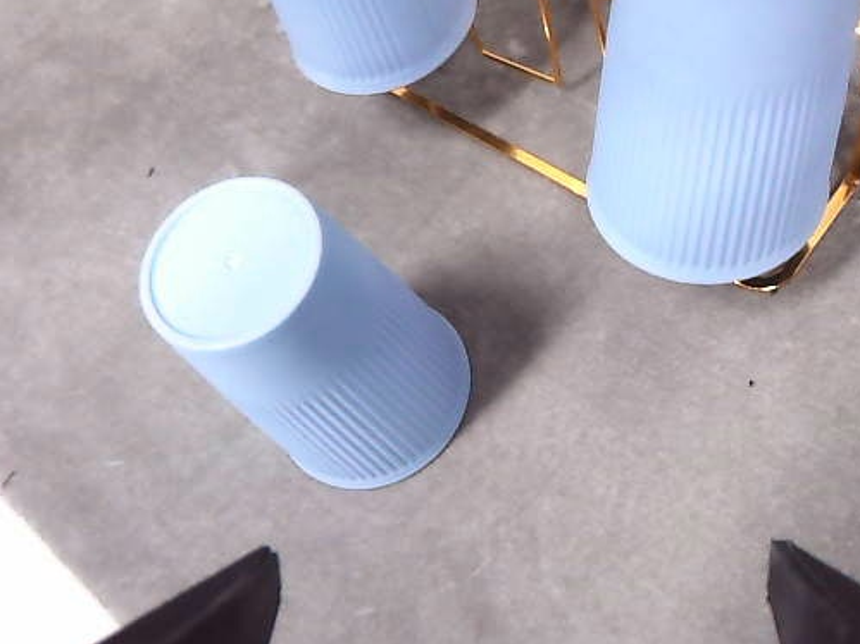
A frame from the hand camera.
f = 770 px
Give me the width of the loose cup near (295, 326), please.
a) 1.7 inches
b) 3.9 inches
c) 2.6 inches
c)

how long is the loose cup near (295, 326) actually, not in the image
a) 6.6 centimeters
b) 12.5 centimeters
b)

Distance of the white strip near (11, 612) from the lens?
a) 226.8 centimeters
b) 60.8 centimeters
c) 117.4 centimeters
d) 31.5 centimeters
d)

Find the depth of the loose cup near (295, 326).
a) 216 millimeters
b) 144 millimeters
a)

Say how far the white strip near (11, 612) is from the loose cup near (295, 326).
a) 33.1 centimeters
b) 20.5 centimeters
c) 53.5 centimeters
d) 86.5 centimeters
b)

